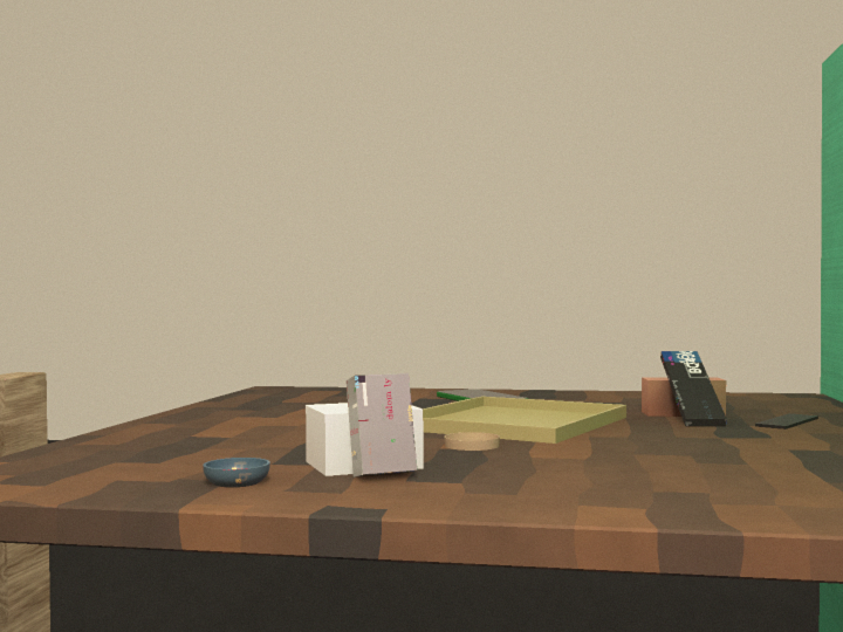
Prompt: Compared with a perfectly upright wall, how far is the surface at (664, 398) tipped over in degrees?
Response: approx. 0°

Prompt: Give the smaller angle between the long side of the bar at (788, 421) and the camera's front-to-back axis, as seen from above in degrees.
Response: approx. 41°

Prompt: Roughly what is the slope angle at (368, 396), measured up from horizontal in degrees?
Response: approx. 76°

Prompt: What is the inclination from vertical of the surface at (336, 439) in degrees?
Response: approx. 0°

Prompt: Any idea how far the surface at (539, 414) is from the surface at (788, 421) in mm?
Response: approx. 287 mm

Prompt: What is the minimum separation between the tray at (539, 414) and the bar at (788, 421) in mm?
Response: approx. 152 mm

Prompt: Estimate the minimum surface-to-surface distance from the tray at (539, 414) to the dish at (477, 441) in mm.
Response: approx. 26 mm

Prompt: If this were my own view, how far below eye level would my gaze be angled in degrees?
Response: approx. 1°

